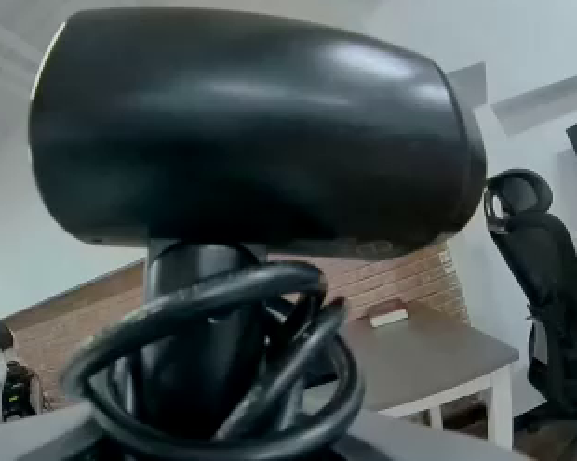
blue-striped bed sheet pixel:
blue-striped bed sheet not found
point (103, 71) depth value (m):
0.06
